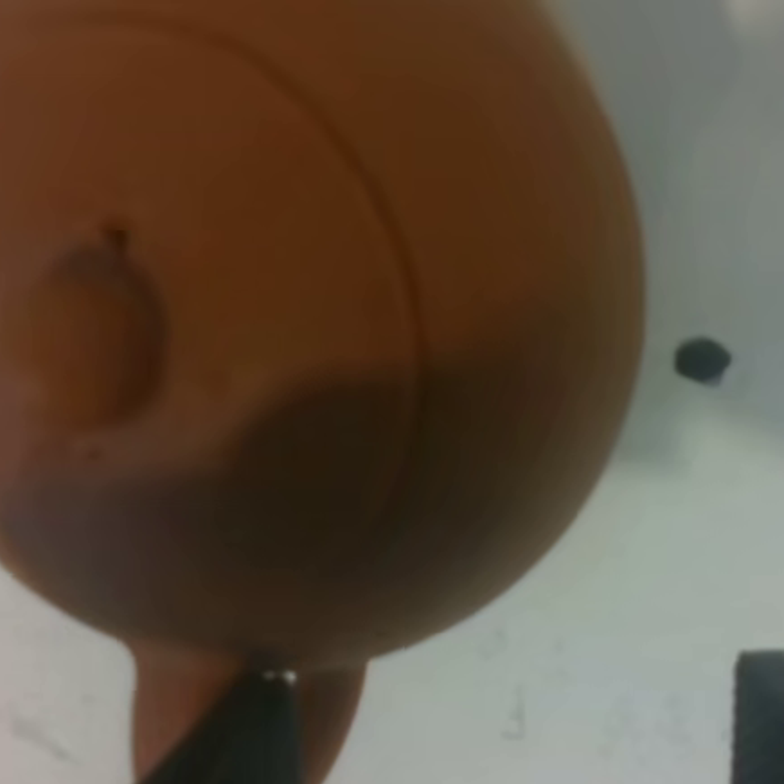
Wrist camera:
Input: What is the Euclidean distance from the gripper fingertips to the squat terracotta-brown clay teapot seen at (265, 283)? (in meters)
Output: 0.053 meters
